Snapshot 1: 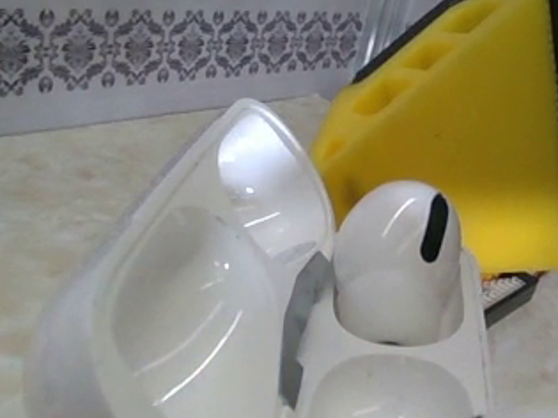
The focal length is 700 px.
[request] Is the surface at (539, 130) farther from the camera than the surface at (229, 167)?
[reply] Yes
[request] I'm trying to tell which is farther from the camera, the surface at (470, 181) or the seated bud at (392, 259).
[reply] The surface at (470, 181)
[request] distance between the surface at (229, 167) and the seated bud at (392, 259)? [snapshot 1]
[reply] 2.3 cm
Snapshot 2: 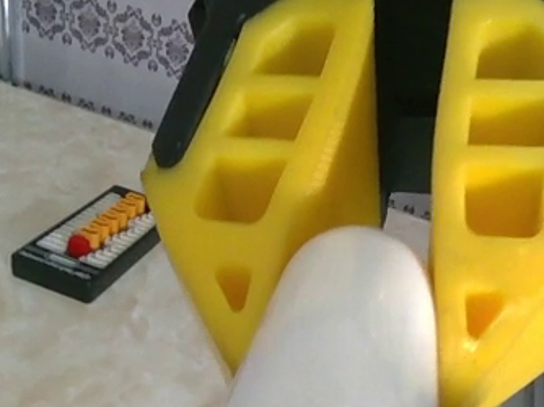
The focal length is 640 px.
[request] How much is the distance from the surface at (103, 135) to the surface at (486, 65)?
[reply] 67.6 cm
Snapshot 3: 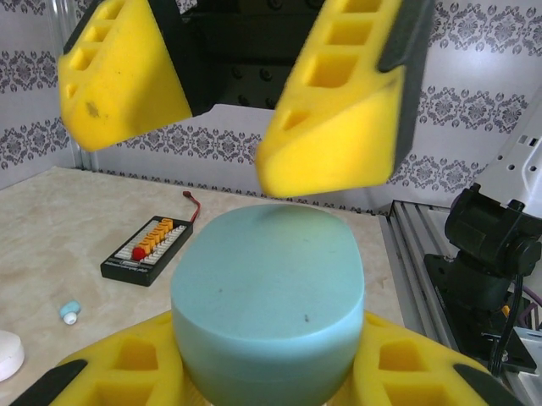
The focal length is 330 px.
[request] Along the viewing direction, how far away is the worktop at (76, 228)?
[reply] 51.9 cm
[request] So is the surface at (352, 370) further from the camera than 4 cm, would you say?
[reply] Yes
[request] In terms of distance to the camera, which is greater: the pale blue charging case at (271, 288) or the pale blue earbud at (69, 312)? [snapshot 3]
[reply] The pale blue earbud
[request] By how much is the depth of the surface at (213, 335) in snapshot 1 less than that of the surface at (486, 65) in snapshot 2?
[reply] 3.2 cm
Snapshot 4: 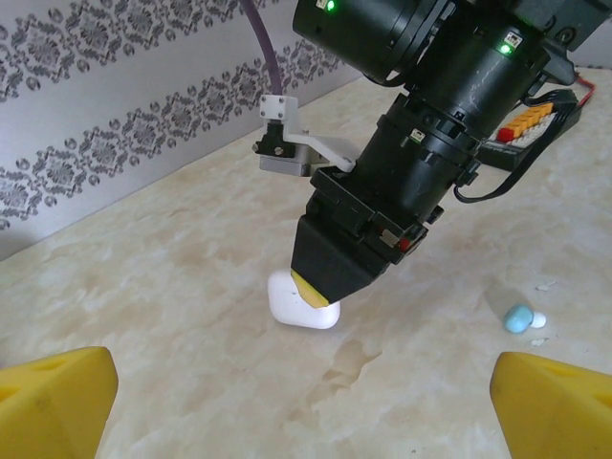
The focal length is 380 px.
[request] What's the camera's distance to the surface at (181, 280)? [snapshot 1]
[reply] 6.5 cm
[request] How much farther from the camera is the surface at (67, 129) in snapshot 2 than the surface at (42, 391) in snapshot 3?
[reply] 68.3 cm
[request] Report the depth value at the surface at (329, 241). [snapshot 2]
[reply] 8.0 cm
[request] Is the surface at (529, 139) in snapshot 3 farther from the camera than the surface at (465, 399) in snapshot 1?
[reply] Yes
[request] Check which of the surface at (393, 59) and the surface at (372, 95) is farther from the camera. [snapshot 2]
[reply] The surface at (393, 59)
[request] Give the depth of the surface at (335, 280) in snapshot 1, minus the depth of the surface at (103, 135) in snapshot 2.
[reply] -65.3 cm
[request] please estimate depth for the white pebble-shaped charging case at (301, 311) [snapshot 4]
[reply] 28.9 cm
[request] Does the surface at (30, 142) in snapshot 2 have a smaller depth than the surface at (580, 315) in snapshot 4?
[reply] No
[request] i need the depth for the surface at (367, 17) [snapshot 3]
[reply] 8.1 cm
